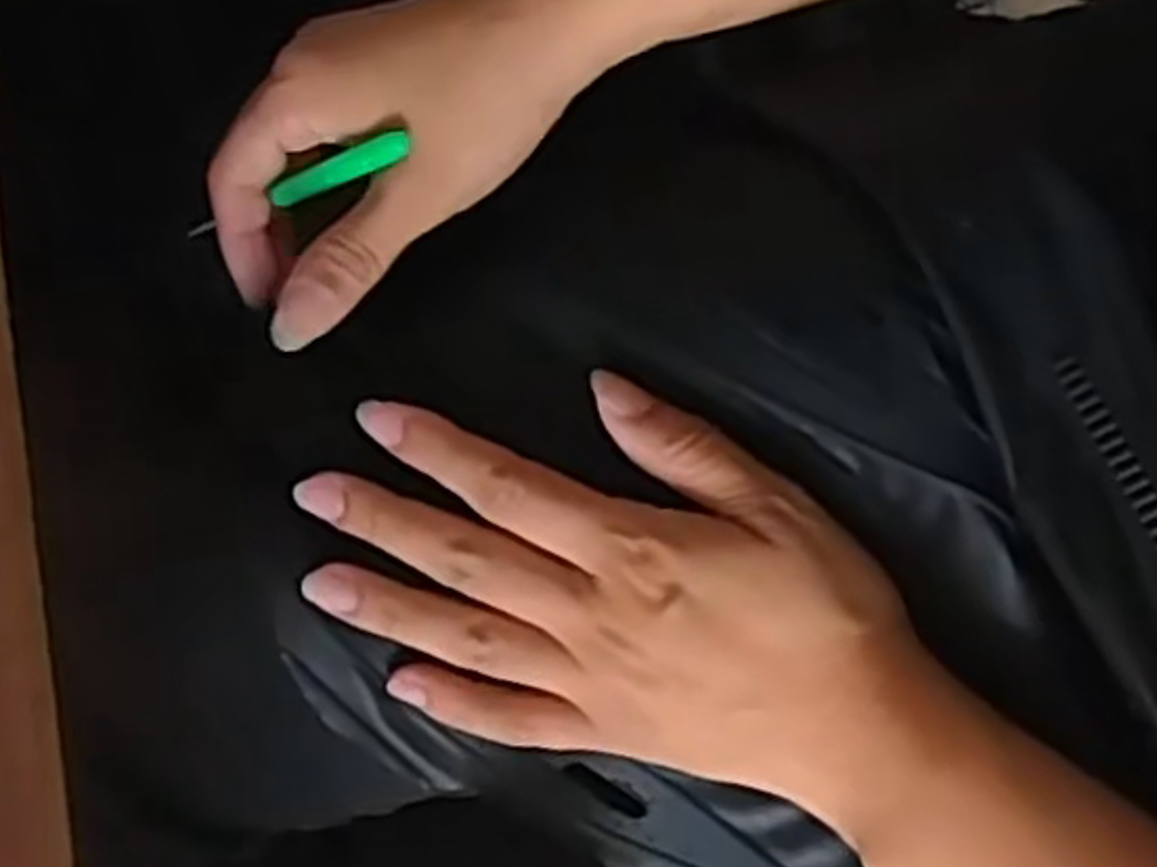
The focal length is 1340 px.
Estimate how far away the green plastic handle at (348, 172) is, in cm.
40.8
